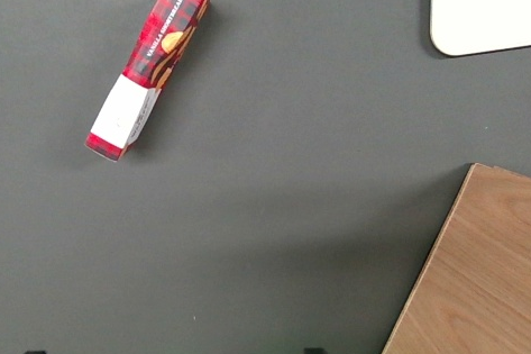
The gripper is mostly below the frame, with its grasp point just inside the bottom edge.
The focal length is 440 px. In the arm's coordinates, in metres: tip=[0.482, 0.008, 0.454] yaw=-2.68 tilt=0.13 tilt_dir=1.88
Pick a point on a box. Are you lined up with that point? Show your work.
Box: pixel (171, 26)
Going straight down, the gripper lands at: (200, 155)
Error right in the image ≈ -0.026 m
Error up in the image ≈ 0.152 m
Image right, in the arm's axes = (cos(yaw), sin(yaw)) = (cos(-2.68), sin(-2.68)) = (-0.895, -0.445)
Image up, in the arm's axes = (-sin(yaw), cos(yaw)) = (0.445, -0.895)
Move = error right * image right + error up * image up = -0.026 * (-0.895, -0.445) + 0.152 * (0.445, -0.895) = (0.091, -0.124) m
New position = tip + move = (0.482, 0.008) + (0.091, -0.124) = (0.573, -0.116) m
Length of the move = sqrt(0.091^2 + (-0.124)^2) = 0.154 m
Lined up (within 0.02 m)? 0.154 >= 0.02, so no
